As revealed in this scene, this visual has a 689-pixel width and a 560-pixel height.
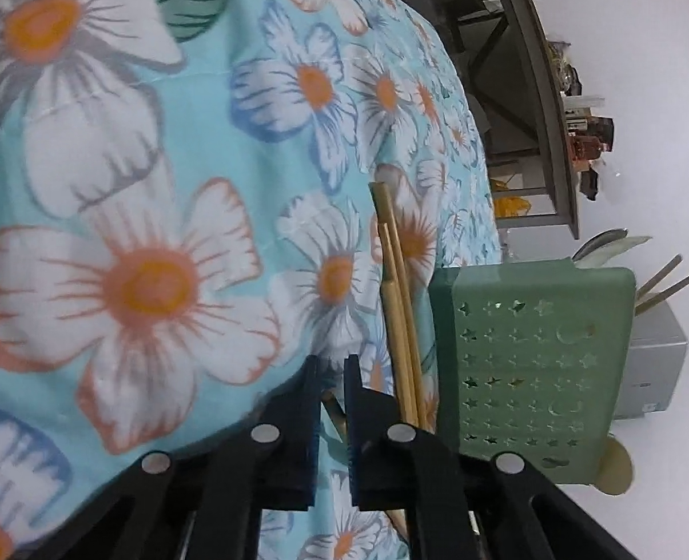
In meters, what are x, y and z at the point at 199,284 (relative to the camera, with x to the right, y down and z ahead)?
(-0.032, 0.001, 0.072)

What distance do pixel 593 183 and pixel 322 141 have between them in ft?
7.092

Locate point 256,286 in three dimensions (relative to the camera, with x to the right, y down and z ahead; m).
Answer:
(-0.022, 0.002, 0.088)

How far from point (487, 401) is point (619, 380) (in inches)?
3.80

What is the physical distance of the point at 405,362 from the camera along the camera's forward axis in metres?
0.167

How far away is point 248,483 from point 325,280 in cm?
6.6

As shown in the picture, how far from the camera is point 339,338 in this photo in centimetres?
11.8

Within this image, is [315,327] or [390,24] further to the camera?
[390,24]

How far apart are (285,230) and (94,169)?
55 millimetres

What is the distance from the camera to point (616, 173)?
1.498 meters

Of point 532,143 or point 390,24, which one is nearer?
point 390,24

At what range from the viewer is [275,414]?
0.279ft

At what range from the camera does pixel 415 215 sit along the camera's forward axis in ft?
0.548

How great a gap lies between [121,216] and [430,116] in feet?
0.657

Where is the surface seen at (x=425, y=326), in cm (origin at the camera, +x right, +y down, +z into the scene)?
(4.2, 2.4, 17.9)

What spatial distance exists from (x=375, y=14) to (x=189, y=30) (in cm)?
16.6

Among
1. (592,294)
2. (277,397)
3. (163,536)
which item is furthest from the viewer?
(592,294)

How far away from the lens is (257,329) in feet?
0.287

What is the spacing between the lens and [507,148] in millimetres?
1692

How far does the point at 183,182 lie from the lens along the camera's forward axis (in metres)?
0.067

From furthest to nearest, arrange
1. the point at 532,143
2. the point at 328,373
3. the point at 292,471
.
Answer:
the point at 532,143 → the point at 328,373 → the point at 292,471

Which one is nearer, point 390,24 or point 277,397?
point 277,397

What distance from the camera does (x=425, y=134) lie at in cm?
17.9
